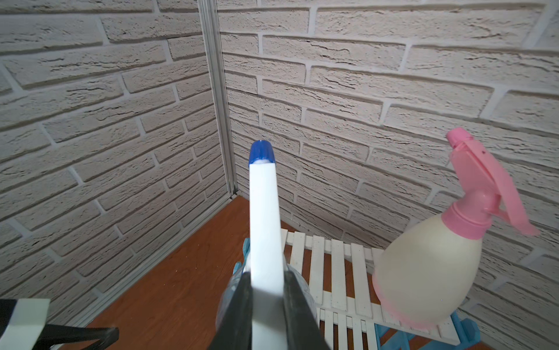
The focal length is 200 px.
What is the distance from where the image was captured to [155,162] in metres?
0.557

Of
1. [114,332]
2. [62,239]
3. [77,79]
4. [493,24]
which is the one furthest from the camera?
[62,239]

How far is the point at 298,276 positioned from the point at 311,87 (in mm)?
399

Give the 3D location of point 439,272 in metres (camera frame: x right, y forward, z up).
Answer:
(0.175, 0.202, -0.096)

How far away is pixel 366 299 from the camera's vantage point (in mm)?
268

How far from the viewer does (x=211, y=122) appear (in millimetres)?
674

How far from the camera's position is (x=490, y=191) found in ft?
0.524

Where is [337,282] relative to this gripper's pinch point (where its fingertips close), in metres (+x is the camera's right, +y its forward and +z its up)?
(0.099, 0.191, -0.099)

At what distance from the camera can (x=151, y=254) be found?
0.654 metres

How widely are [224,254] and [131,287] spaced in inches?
10.34

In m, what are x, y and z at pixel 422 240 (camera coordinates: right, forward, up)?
(0.160, 0.204, -0.067)

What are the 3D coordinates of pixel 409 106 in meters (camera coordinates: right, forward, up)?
(0.263, 0.368, 0.114)

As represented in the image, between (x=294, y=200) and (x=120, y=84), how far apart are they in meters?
0.557

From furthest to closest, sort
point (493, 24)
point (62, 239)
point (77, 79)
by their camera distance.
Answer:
point (62, 239) → point (77, 79) → point (493, 24)

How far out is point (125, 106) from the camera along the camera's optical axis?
45.4 centimetres

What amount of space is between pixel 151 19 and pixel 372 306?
25.76 inches

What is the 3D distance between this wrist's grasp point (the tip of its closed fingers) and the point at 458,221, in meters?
0.192

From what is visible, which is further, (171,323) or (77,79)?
(171,323)

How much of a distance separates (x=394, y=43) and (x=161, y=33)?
496mm

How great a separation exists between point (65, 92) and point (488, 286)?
0.941 metres

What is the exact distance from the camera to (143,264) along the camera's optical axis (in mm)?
623

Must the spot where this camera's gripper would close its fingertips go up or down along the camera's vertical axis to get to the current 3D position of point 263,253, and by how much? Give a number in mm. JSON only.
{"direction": "up", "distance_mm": 17}

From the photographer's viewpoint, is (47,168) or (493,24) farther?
(47,168)

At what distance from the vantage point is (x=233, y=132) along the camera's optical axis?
722mm

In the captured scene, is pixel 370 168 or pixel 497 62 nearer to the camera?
pixel 497 62

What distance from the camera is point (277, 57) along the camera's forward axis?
0.481 m

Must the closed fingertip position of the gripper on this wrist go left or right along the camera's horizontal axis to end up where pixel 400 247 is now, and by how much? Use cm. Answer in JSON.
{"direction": "right", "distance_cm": 15.1}
